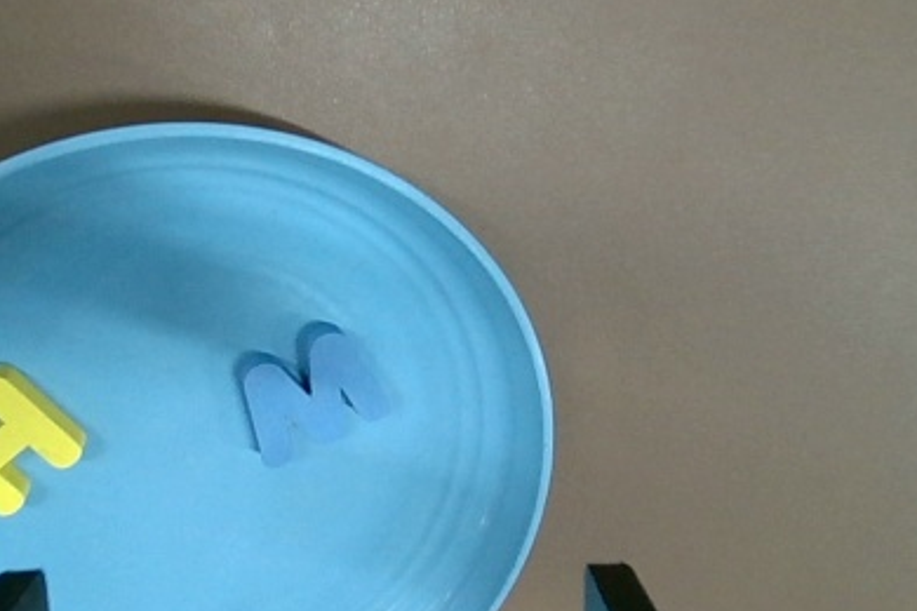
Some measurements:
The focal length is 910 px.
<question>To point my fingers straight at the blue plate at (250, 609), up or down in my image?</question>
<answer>Down</answer>
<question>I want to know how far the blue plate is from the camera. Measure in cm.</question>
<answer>26.9 centimeters</answer>
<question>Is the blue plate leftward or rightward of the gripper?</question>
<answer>Left</answer>
